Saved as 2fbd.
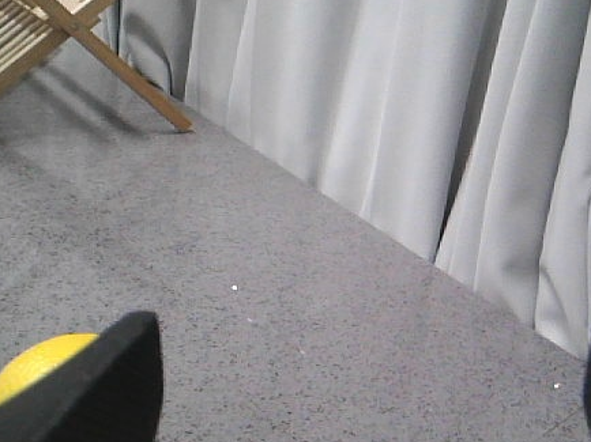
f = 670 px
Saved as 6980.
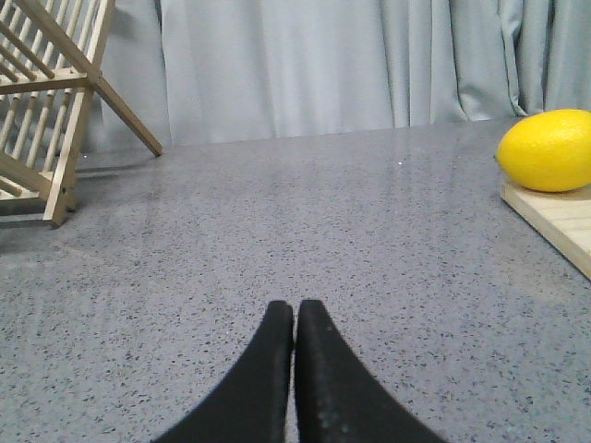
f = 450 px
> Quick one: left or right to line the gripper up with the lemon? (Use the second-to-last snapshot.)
left
